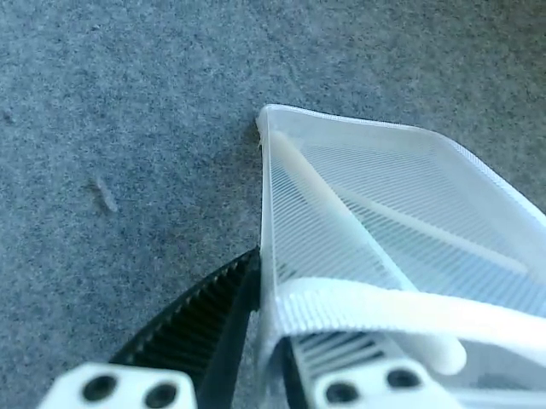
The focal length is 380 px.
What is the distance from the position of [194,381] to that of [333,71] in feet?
0.848

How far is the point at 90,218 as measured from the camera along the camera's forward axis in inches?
9.68

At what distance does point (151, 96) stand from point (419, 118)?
0.196m

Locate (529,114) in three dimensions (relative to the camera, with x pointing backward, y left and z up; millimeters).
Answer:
(-307, -204, 72)

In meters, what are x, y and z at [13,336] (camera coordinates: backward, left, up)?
(-0.227, 0.152, -0.077)

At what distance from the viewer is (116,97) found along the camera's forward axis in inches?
10.35

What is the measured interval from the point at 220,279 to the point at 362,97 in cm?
21.4

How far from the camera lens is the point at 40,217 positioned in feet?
0.793

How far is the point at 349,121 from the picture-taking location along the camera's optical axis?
27.1cm

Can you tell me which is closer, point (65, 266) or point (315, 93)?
point (65, 266)

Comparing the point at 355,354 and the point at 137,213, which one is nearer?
the point at 355,354

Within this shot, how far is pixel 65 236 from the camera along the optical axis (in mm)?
242

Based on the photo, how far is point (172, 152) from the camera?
261 mm

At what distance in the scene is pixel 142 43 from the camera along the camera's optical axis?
0.896 ft

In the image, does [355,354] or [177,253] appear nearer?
[355,354]

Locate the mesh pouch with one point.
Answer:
(384,205)

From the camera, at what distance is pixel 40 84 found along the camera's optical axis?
10.13 inches

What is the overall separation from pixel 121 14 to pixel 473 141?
0.275 metres
